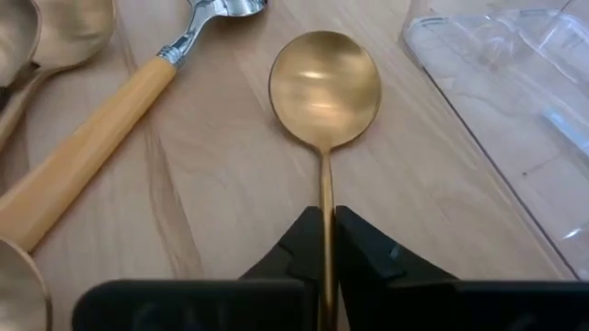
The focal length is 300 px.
What is the distance between the camera and the gold spoon seen at 324,92?
A. 6.8 inches B. 10.6 inches C. 4.4 inches
C

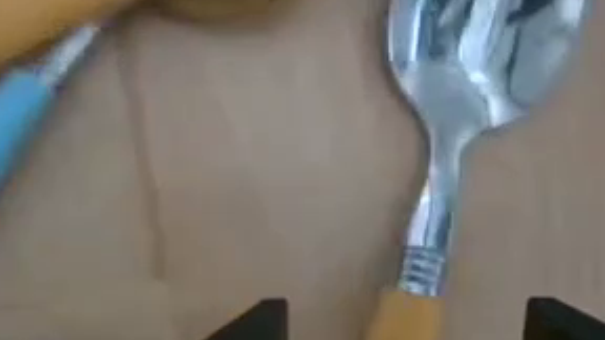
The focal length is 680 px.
What is the distance between the camera and the surface at 477,238?
A. 5.8 inches B. 1.5 inches C. 3.0 inches D. 0.8 inches
A

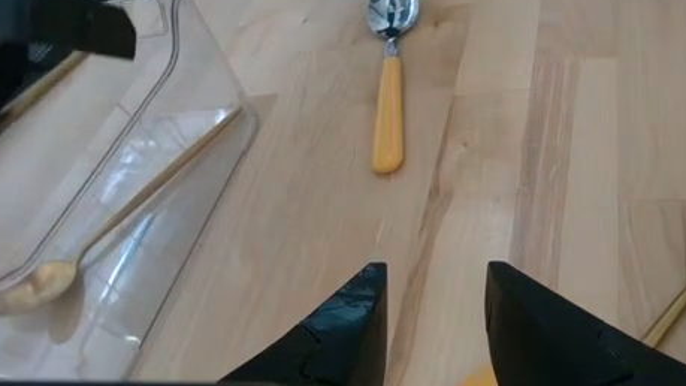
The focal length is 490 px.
What is the distance between the camera and the surface at 471,370?
A. 3.6 inches B. 7.7 inches C. 16.6 inches
B

